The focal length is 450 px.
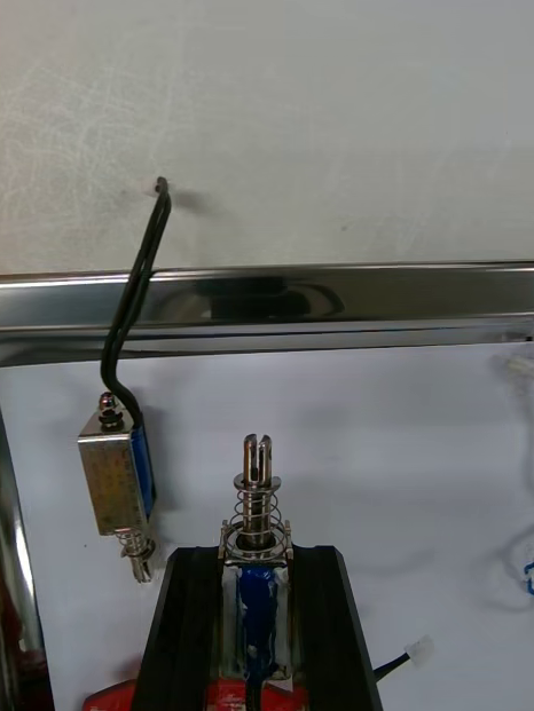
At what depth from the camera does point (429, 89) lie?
115mm

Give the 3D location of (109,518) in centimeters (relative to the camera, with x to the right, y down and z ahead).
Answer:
(-4.1, 4.2, 11.6)

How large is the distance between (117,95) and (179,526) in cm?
12.0

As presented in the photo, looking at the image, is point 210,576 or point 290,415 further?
point 290,415

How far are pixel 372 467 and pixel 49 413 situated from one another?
9.5 cm

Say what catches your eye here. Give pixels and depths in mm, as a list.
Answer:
- table (338, 97): 114 mm
- tray (338, 294): 94 mm

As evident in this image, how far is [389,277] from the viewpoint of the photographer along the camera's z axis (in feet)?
0.308

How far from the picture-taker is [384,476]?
13.7 centimetres

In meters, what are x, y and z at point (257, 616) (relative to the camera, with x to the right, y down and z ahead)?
(-0.002, 0.053, 0.092)

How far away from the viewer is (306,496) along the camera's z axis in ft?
0.447

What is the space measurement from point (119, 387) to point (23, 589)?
8.1cm

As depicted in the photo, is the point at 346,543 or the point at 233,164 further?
the point at 346,543

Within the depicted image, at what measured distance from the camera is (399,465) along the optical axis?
13.6cm

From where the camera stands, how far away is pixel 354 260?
0.123 metres

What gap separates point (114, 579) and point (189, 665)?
78 mm

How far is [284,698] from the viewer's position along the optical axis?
134 mm

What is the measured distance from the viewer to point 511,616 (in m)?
0.151

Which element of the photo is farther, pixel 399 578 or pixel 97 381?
pixel 399 578
